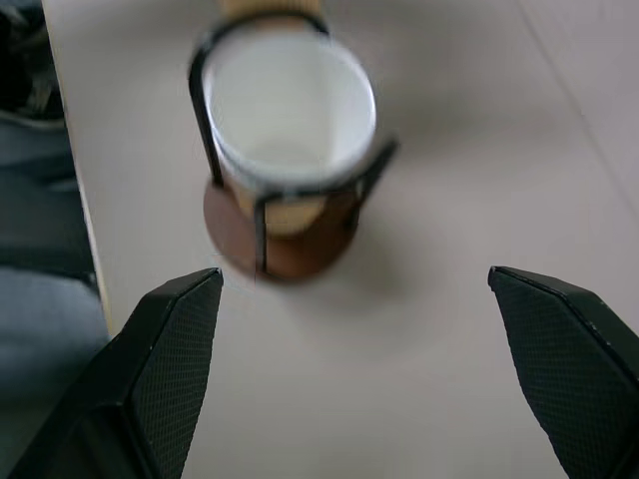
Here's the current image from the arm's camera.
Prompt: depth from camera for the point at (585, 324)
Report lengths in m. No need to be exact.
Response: 0.07 m

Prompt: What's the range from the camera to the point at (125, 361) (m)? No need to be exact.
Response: 0.06 m

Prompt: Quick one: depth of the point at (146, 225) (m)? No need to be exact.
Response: 0.26 m

